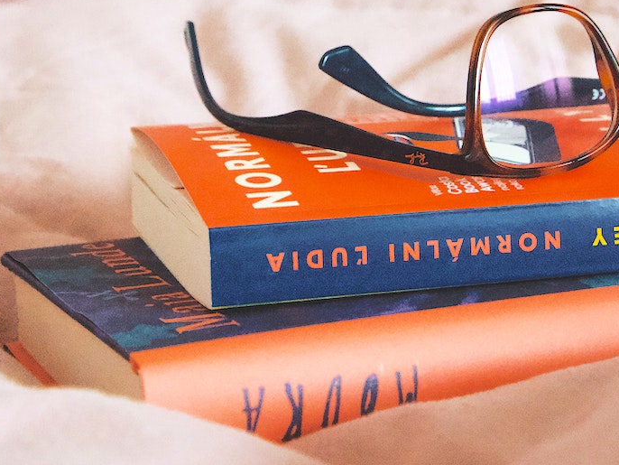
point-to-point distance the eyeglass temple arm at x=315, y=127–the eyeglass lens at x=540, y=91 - 9.2 cm.
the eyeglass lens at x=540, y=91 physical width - 4.5 cm.
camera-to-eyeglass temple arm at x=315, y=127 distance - 31.8 cm.
